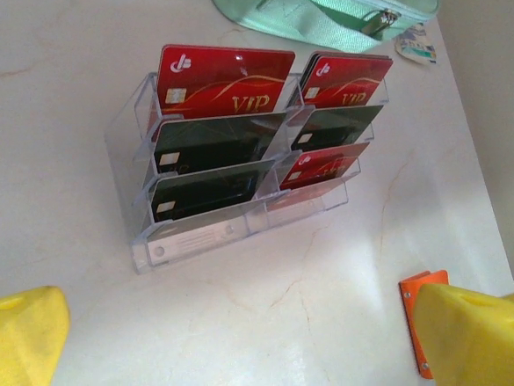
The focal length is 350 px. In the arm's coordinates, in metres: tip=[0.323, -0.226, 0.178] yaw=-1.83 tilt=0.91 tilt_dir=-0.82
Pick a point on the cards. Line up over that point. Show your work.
Cards: pixel (220, 87)
Where the gripper would land: (101, 287)
Offset right in the image: about 0.032 m
Offset up in the image: about 0.107 m
Image right, in the arm's axes = (cos(yaw), sin(yaw)) = (cos(-1.83), sin(-1.83)) = (-0.256, -0.967)
Image up, in the arm's axes = (-sin(yaw), cos(yaw)) = (0.967, -0.256)
Move = offset right * image right + offset up * image up = 0.032 * (-0.256, -0.967) + 0.107 * (0.967, -0.256) = (0.095, -0.058) m
New position = tip + move = (0.323, -0.226) + (0.095, -0.058) = (0.418, -0.284) m
Distance to move = sqrt(0.095^2 + (-0.058)^2) = 0.111 m
Lined up before moving (within 0.02 m)? 0.111 >= 0.02, so no
